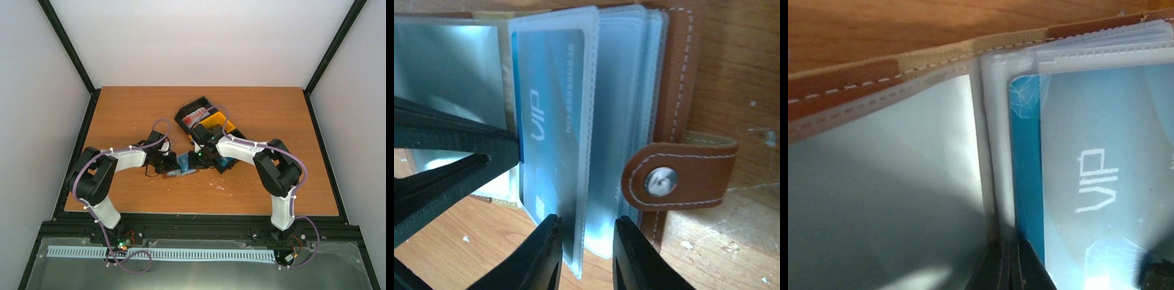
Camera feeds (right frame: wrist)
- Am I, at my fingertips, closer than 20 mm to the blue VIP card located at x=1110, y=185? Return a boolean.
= false
